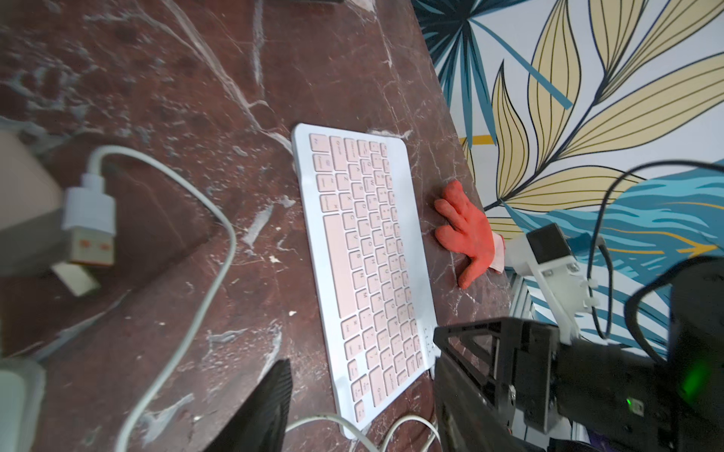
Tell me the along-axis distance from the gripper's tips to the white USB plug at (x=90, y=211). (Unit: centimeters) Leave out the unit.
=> 3.9
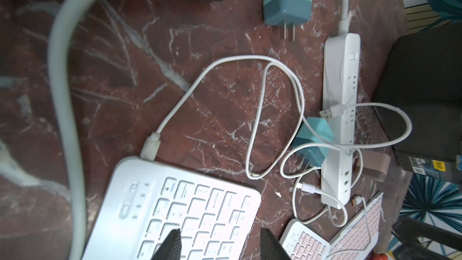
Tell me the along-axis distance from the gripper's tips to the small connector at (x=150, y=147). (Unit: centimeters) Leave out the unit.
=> 4.8
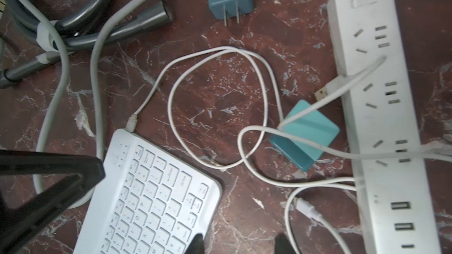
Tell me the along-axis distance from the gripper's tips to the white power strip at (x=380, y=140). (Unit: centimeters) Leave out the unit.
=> 7.0
